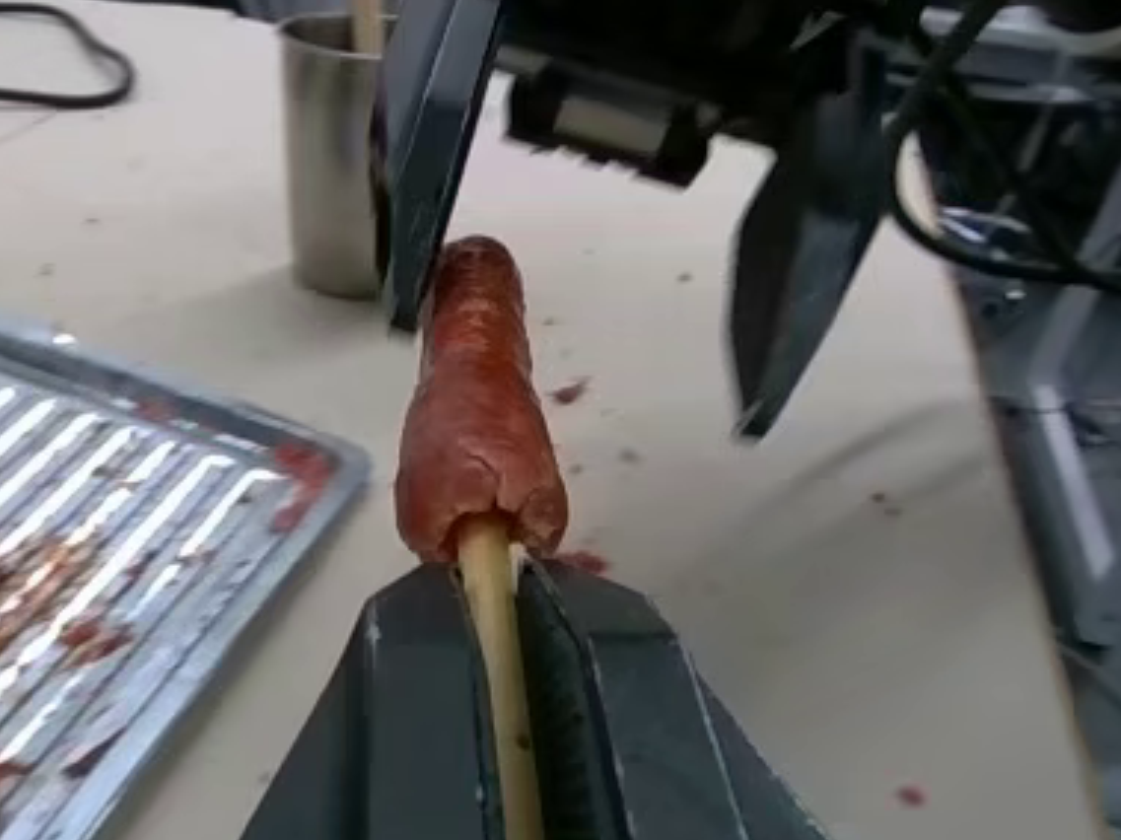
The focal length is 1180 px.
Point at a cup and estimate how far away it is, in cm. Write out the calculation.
Location: (329, 84)
Endpoints: (326, 14), (340, 298)
Size in pixels = √((340 - 326)² + (298 - 14)²) = 284 px
Real size ≈ 9.4 cm
Distance = focal length × real size / size in pixels = 1180 × 9.4 / 284 = 39.1 cm
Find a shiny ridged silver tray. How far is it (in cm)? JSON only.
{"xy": [72, 527], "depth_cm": 28.2}
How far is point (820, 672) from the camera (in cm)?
26.7
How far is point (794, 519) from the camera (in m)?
0.318
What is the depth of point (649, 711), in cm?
7.2
